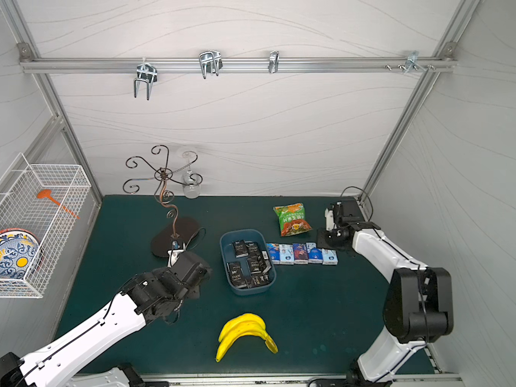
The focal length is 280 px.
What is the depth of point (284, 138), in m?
1.063
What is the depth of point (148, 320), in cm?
49.9
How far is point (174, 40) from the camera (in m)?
0.788
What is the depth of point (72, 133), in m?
0.996
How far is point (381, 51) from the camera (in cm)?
82.9
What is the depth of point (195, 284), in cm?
57.6
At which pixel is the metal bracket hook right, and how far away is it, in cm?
(412, 61), 78.1 cm
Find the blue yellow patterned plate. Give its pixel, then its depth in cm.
(11, 253), 63.7 cm
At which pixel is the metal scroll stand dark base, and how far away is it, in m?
(182, 233), 1.089 m
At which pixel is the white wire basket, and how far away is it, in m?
(14, 240), 0.629 m
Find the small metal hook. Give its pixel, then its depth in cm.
(272, 65), 79.4 cm
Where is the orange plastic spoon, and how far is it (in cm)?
(46, 193), 79.7 cm
